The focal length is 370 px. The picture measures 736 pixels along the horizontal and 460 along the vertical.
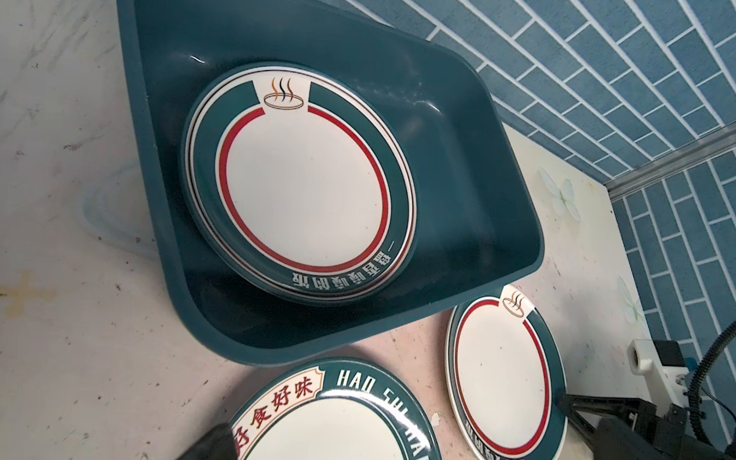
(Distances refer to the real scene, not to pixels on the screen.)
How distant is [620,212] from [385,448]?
0.774 m

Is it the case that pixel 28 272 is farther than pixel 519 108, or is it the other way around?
pixel 519 108

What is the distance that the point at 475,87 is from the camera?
42.1 cm

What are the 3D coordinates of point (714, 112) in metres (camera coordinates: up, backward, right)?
(0.197, -0.581, 0.625)

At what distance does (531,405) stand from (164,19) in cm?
45.9

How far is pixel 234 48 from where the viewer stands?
1.027 feet

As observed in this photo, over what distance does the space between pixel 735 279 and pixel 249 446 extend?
0.807 meters

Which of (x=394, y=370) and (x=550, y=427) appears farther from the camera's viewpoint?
(x=550, y=427)

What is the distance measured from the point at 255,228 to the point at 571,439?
1.355 ft

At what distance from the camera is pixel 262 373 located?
26.2 cm

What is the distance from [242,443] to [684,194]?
0.864 metres

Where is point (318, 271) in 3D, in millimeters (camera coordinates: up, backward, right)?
(-29, -284, -35)

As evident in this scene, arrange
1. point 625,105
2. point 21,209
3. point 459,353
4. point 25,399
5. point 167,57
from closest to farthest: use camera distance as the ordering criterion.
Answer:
1. point 25,399
2. point 21,209
3. point 167,57
4. point 459,353
5. point 625,105

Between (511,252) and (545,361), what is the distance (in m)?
0.129

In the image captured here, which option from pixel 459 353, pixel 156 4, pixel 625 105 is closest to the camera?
pixel 156 4

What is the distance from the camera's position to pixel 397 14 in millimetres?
457

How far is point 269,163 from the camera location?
0.985 ft

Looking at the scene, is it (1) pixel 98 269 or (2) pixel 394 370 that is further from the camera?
(2) pixel 394 370

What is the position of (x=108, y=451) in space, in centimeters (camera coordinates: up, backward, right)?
(-10.7, -21.0, -13.3)

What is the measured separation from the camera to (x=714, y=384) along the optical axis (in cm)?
57.5

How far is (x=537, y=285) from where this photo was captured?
469 mm

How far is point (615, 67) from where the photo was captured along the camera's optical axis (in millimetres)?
503

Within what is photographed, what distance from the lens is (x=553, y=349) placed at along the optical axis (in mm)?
420
